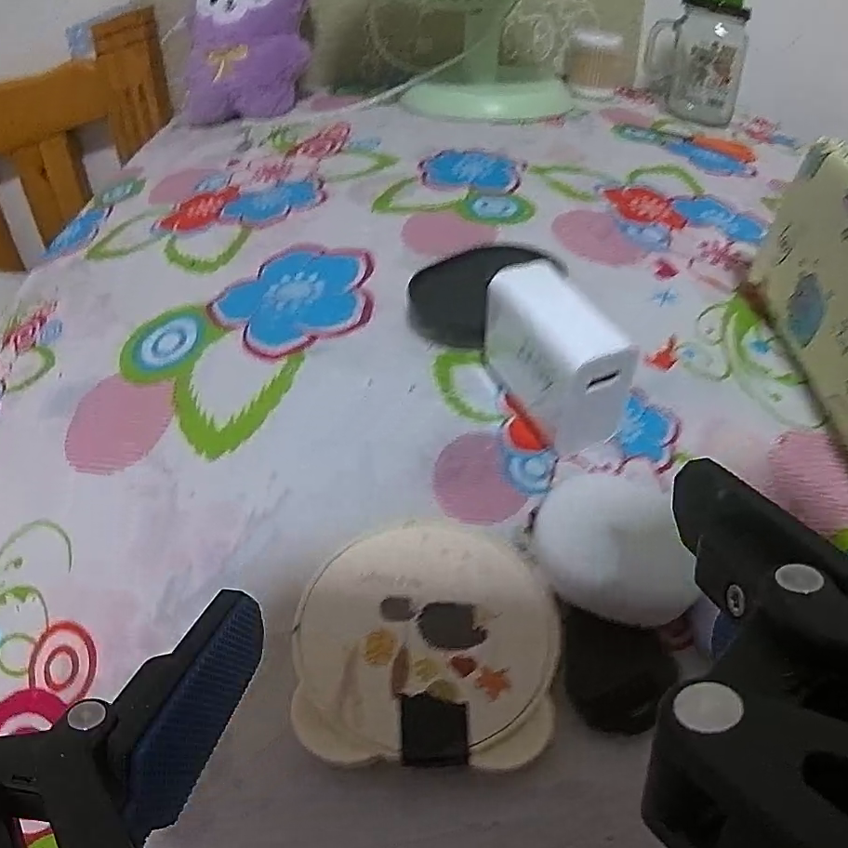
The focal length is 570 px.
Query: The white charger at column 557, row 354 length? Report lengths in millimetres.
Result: Approximately 68 millimeters.
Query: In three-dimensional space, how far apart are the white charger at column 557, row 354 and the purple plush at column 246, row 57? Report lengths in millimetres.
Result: About 486 millimeters.
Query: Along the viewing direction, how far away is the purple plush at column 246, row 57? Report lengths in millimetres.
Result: About 425 millimeters.
